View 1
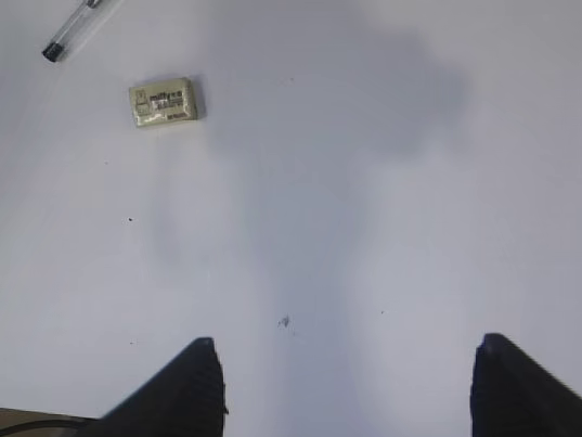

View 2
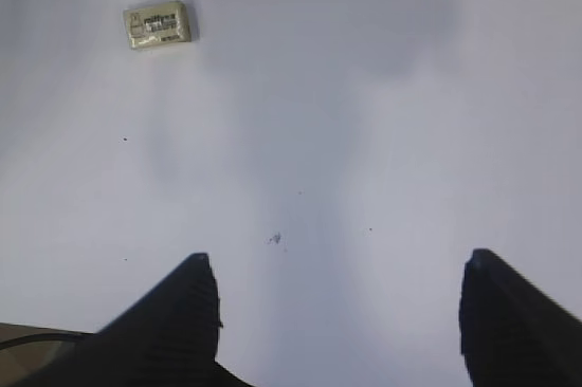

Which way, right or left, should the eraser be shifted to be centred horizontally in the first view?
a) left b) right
b

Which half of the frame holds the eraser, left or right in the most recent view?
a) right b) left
b

